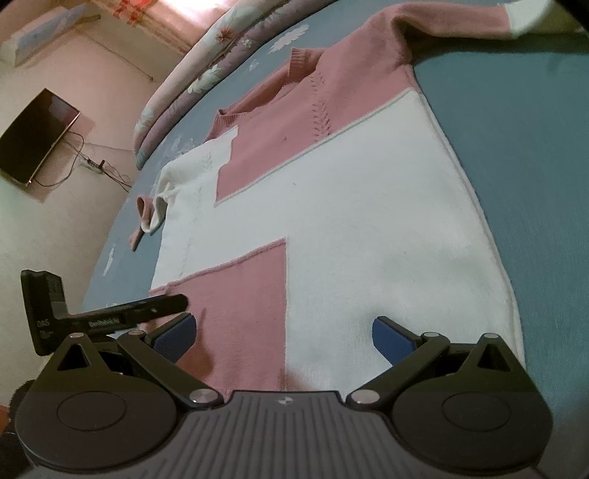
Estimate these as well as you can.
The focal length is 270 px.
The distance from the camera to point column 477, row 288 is 112 millimeters.
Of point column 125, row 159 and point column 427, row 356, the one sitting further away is point column 125, row 159.
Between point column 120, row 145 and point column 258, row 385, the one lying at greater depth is point column 120, row 145.
